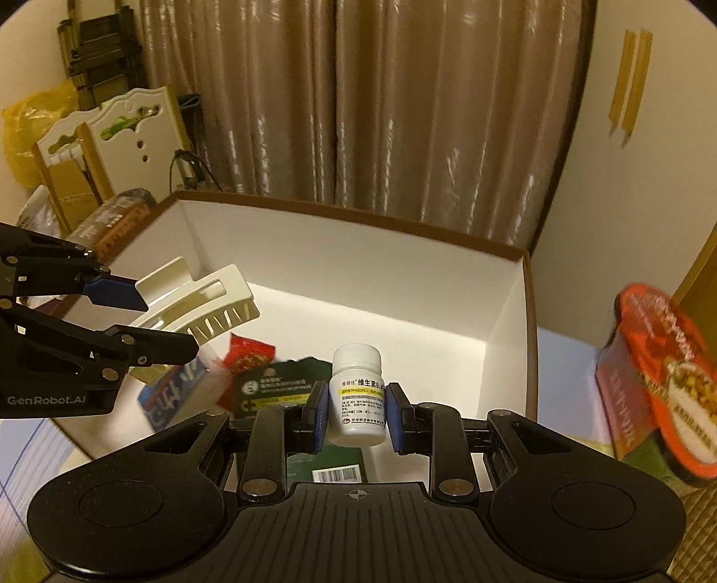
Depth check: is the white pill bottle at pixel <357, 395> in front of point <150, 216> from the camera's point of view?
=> yes
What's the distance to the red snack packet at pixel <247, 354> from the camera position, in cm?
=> 26.0 cm
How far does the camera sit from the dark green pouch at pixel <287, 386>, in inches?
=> 9.3 in
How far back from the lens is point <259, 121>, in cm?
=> 111.2 cm
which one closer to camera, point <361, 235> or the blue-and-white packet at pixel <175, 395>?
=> the blue-and-white packet at pixel <175, 395>
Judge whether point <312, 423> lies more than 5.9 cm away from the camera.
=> yes
